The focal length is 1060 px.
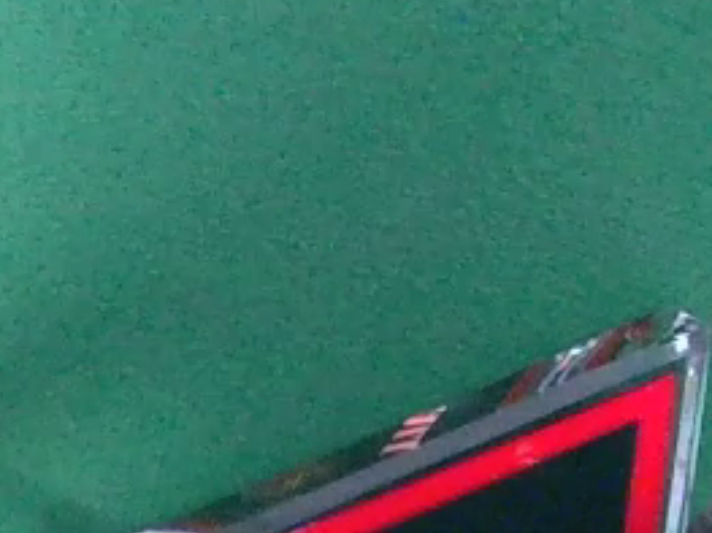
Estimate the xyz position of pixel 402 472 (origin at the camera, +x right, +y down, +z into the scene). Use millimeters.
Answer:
(4, 18, 96)

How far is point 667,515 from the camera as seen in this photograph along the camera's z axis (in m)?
0.10

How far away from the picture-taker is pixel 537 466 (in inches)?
3.75

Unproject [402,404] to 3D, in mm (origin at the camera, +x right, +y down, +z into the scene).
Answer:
(4, 13, 104)

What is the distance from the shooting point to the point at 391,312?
103 mm

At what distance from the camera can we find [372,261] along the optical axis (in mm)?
102

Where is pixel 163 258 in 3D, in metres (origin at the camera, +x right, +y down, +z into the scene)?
(-0.019, -0.001, 0.101)

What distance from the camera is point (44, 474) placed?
10.4cm

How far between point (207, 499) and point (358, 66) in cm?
4.5

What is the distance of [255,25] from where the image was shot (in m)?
0.10

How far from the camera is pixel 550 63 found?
0.10 meters

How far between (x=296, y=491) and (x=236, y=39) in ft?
0.14

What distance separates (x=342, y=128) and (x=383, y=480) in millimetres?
32

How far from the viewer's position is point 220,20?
0.10 metres

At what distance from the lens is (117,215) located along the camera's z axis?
10.0 centimetres

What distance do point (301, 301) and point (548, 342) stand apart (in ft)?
0.08

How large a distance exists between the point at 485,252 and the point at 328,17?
2.7cm
